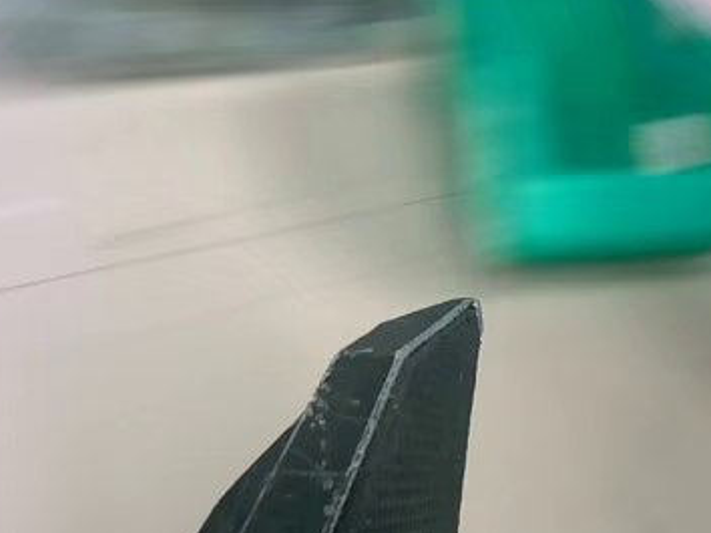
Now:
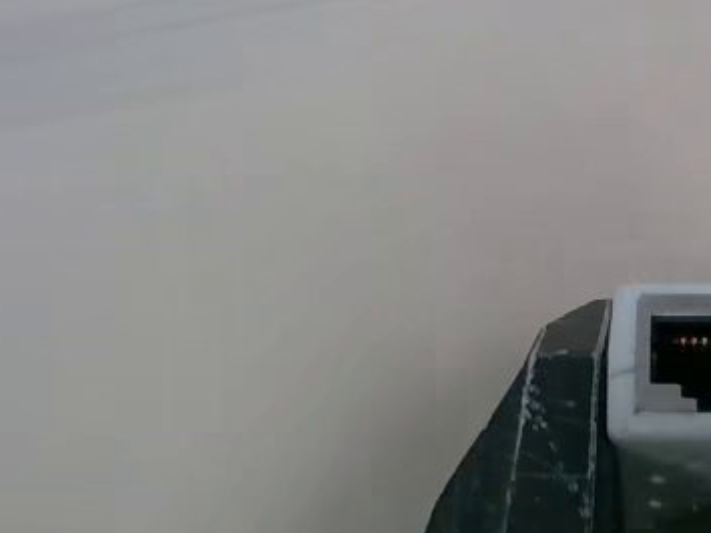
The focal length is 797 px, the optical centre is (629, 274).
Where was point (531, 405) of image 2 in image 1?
on the gripper
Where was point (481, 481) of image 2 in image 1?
on the gripper
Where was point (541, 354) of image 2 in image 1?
on the gripper
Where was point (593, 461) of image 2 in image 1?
on the gripper
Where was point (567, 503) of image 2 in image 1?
on the gripper
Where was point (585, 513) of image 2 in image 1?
on the gripper
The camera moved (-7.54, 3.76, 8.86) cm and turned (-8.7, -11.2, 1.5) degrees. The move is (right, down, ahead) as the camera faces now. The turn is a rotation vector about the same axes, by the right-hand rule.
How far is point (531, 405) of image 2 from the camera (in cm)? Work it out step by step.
Same point in image 1: it moves with the camera, so can't triangulate
Depth by eye ≈ 6.9 cm
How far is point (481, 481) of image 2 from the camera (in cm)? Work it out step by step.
Same point in image 1: it moves with the camera, so can't triangulate
Depth by eye ≈ 6.3 cm
